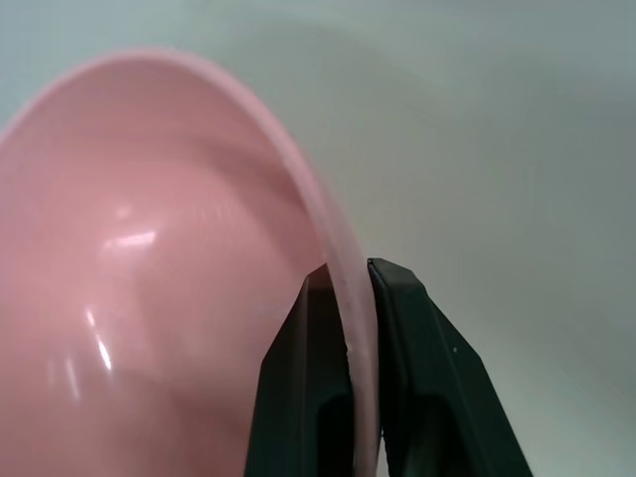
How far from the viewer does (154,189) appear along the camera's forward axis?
0.442ft

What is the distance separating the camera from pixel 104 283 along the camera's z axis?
0.484 feet

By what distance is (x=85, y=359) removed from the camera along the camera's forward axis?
146 millimetres

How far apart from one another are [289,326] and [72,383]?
0.122 m

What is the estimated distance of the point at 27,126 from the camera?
11.1 cm

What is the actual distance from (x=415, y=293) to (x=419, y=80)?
3.75 inches

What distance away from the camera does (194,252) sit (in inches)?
5.36

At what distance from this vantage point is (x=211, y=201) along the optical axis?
0.130 metres

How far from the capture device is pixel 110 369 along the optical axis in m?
0.145

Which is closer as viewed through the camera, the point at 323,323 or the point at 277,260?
the point at 323,323

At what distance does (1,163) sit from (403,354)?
0.131 meters

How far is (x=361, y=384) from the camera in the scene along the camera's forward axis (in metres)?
0.063

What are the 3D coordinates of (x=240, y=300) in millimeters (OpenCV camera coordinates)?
(-25, 20, 129)

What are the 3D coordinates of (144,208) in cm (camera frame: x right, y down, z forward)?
(-6.2, -1.2, 14.0)

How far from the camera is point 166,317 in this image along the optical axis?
142 mm

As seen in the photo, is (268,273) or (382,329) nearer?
(382,329)

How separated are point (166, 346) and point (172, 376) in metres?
0.011

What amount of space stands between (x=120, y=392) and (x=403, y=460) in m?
0.121

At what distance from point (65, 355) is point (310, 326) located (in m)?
0.126

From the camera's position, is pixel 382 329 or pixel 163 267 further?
pixel 163 267

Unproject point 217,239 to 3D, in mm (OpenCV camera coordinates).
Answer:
(-34, 0, 132)
